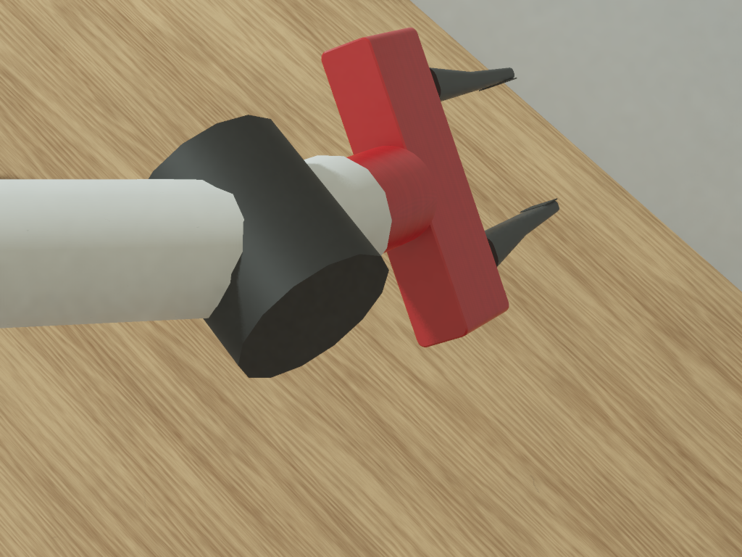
Point 398,517 farther than point 284,182 by? Approximately 0.48 m
Give me the depth of point 4,509. Approximately 1.30 m
Point 80,331 from point 4,509, distance? Approximately 0.13 m
Depth-wise, point 439,179 or point 341,496: which comes first? Point 439,179
Tell me how far into the scene point 80,331 sits, measured from the camera. Approximately 1.36 m
What's the distance to point 614,389 from the camera position? Approximately 1.33 m
